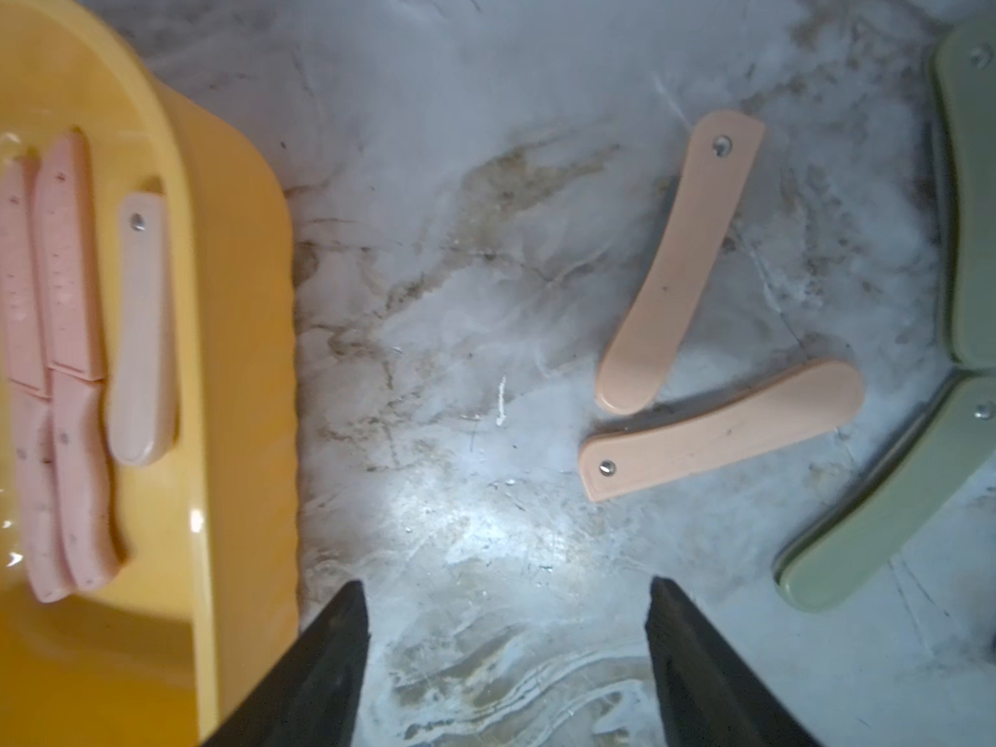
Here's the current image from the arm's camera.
The lateral and vertical move bringing the gripper in line with the salmon-pink plastic fruit knife at pixel (x=62, y=185) is 7 inches left and 3 inches up.
The lateral and vertical move bringing the gripper in line with the pink fruit knife at pixel (x=10, y=228) is 8 inches left and 2 inches up.
The lateral and vertical move bringing the gripper in line with the yellow tub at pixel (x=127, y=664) is 7 inches left and 4 inches down.
The approach-axis offset between the TCP and the pink fruit knife at pixel (x=10, y=228) is 4 inches.
